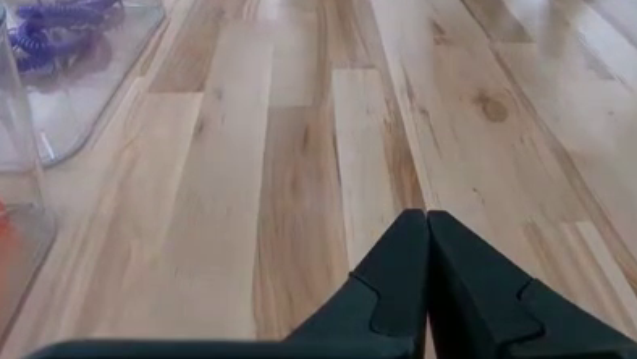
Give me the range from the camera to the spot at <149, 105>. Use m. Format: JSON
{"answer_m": 0.359}
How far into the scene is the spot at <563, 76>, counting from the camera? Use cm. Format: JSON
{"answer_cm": 37.8}
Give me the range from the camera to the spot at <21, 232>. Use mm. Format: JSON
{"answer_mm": 275}
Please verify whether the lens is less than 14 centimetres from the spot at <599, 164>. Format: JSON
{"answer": false}
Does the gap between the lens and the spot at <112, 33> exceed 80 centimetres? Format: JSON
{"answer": false}
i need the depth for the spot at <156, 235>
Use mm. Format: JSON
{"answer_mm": 271}
